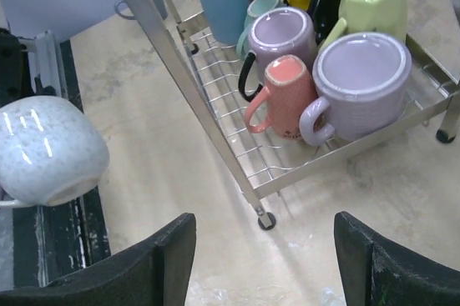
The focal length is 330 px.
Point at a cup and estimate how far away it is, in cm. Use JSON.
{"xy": [282, 32], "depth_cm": 39.9}
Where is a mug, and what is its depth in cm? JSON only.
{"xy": [50, 151], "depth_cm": 28.2}
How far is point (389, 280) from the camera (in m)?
0.08
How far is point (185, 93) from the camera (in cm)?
19.9
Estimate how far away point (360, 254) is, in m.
0.11
